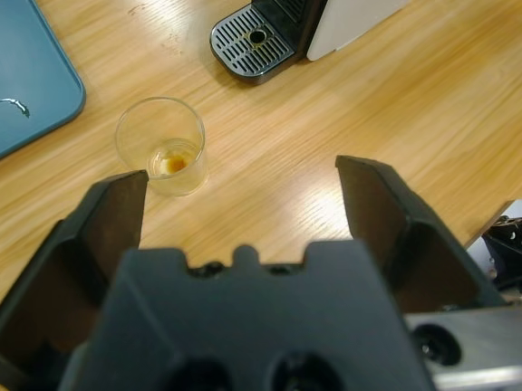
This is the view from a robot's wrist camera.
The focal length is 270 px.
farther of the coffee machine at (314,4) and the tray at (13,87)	the tray
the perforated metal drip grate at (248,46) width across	7.1 centimetres
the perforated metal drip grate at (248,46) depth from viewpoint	30.6 centimetres
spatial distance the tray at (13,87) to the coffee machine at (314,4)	33.6 centimetres
